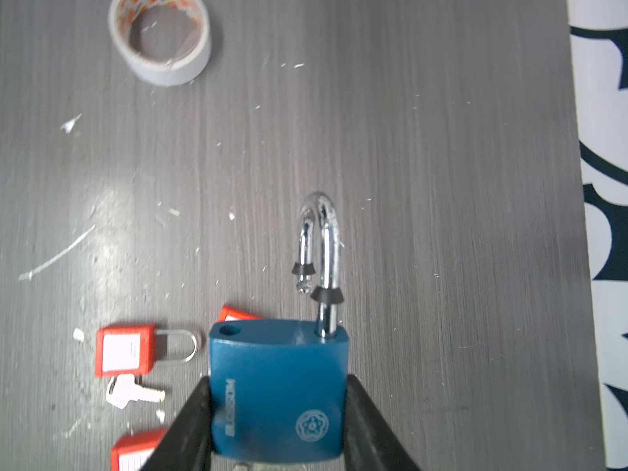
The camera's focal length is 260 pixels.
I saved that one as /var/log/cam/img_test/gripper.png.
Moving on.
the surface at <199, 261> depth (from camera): 255 mm
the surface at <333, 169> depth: 302 mm
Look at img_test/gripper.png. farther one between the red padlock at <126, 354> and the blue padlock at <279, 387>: the red padlock
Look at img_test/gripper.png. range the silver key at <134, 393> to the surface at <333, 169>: 293 mm
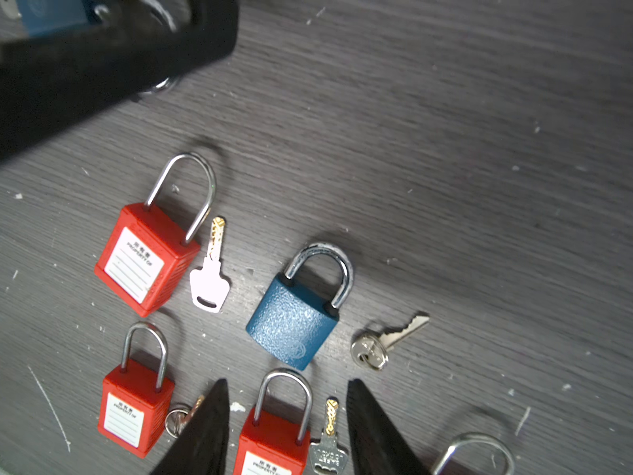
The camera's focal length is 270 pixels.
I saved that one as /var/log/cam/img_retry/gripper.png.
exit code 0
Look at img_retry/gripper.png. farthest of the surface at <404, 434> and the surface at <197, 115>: the surface at <404, 434>
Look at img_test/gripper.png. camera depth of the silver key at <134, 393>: 229 mm
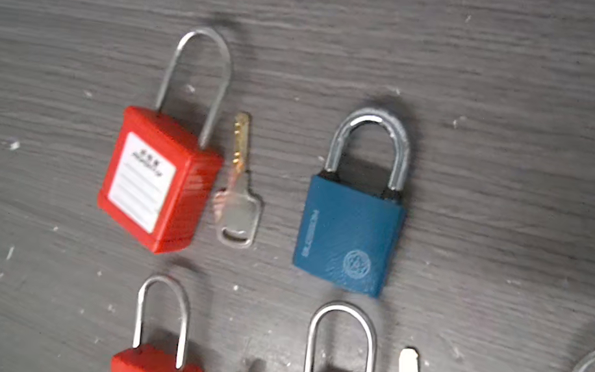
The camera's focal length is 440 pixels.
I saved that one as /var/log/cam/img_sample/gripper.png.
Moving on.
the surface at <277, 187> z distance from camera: 190 mm
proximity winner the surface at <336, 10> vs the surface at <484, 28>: the surface at <484, 28>
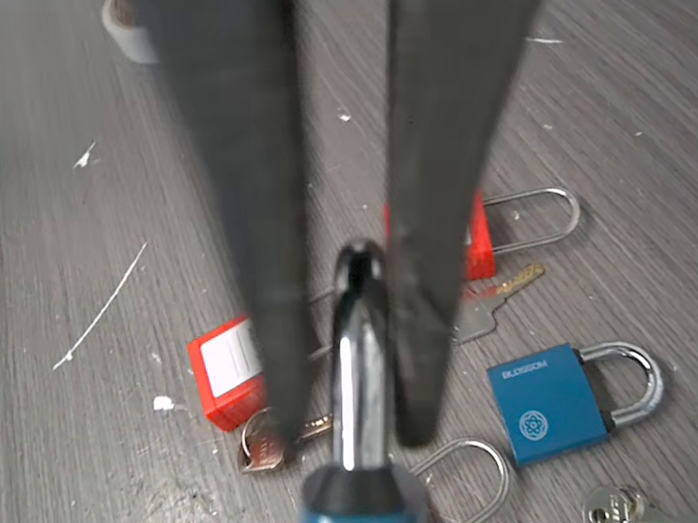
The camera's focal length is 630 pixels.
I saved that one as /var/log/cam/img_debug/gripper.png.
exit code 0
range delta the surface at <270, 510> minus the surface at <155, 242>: -100 mm
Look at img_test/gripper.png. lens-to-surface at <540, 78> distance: 391 mm
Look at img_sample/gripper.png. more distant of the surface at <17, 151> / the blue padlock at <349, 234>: the surface at <17, 151>
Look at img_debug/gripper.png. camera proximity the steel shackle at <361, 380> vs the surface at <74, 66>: the steel shackle at <361, 380>
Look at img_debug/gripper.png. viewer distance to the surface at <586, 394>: 230 mm
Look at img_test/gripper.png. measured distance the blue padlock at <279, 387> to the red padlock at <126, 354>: 216 mm
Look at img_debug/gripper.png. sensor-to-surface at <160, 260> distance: 350 mm
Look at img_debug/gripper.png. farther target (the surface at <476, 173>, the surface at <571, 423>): the surface at <571, 423>
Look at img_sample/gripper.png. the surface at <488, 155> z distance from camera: 148 mm
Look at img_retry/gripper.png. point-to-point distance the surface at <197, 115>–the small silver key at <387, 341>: 143 mm
